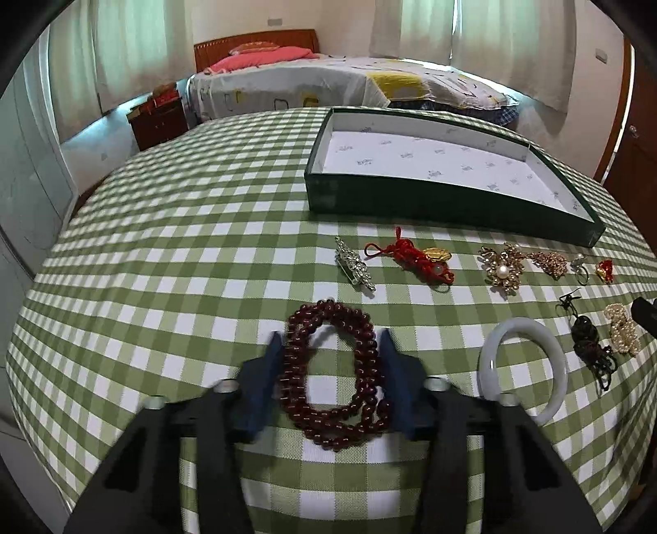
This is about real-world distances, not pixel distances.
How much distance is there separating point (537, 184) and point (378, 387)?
36.1 centimetres

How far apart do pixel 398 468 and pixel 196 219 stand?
0.776 feet

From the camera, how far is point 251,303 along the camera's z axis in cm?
14.5

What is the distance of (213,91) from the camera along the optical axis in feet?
3.696

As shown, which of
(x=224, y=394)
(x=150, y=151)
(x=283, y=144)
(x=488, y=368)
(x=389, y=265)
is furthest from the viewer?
(x=150, y=151)

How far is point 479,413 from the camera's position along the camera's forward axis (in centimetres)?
6.2

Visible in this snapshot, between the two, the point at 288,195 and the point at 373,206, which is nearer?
the point at 373,206

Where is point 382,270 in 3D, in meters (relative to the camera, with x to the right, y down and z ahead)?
(0.033, -0.003, 0.160)

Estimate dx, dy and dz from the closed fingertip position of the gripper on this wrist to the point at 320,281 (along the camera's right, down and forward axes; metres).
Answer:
(-0.007, -0.031, 0.024)

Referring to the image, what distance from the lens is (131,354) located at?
4.65 inches

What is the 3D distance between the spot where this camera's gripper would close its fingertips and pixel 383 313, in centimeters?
3.4

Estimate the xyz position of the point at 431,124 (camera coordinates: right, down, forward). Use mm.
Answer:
(145, -219, 298)

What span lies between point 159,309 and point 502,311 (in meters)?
0.229

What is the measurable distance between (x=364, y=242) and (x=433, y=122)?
0.263m

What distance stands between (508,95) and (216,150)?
1858mm

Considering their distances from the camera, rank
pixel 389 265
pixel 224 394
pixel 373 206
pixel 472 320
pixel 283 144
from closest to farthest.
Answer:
pixel 224 394 → pixel 472 320 → pixel 389 265 → pixel 373 206 → pixel 283 144

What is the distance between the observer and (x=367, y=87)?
1.619 ft

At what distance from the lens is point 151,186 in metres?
0.258

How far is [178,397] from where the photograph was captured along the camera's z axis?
0.347 ft

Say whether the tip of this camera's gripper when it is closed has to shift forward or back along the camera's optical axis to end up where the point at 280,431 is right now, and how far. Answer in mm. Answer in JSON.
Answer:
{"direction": "back", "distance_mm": 32}

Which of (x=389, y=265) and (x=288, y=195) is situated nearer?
(x=389, y=265)

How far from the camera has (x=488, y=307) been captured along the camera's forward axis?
0.139m

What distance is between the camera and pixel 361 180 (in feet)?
0.551

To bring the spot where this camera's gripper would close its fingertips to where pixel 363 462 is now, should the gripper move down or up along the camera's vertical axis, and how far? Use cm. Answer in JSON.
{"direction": "down", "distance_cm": 4.9}

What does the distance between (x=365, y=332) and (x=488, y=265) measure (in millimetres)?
112

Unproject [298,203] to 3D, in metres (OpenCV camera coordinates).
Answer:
(-0.028, -0.061, 0.207)
